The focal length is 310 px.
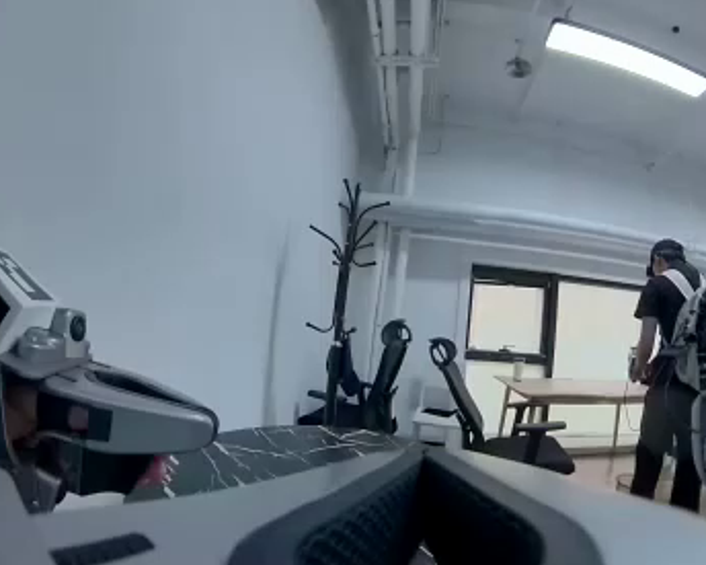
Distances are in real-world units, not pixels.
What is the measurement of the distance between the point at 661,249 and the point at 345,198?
90.35 inches

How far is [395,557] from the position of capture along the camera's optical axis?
75mm

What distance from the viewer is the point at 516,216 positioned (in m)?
2.146

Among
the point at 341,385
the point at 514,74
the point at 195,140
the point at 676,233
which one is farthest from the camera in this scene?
the point at 676,233

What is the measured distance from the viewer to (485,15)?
1.776 meters

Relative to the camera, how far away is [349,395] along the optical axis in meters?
1.423

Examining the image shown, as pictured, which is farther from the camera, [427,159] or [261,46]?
[427,159]

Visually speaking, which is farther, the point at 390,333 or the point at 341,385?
the point at 390,333

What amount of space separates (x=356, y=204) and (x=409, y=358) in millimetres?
1622

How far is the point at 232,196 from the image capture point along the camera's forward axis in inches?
44.70

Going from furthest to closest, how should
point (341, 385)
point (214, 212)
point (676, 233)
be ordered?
point (676, 233) → point (341, 385) → point (214, 212)

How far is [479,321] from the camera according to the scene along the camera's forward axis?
2.873 meters

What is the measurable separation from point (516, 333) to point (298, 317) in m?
2.196

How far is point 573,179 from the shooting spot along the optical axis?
2477 mm

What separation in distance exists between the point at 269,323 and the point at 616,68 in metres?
3.235

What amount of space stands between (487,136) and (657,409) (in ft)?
9.201

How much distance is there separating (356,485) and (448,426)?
7.605ft

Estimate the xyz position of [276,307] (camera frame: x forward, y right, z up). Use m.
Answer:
(1.572, -0.390, -0.122)

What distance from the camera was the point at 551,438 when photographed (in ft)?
4.952

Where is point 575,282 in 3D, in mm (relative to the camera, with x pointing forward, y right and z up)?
(2706, 2338, 22)

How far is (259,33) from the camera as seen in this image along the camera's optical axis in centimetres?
106.4

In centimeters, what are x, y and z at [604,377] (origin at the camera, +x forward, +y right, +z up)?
(245.2, 260.5, -100.3)

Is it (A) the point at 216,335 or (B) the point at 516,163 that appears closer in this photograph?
(A) the point at 216,335
